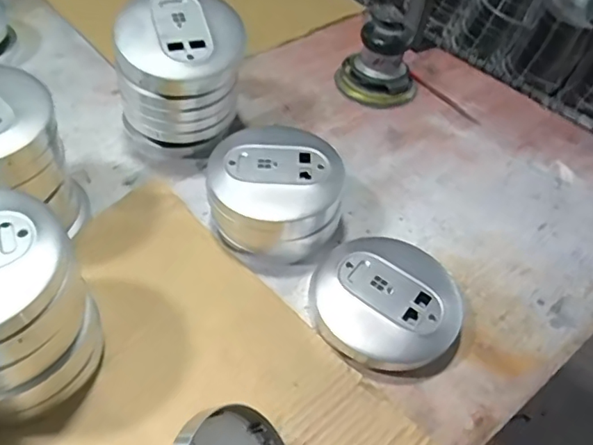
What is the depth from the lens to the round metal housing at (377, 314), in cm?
50.7
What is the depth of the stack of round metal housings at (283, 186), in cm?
56.1
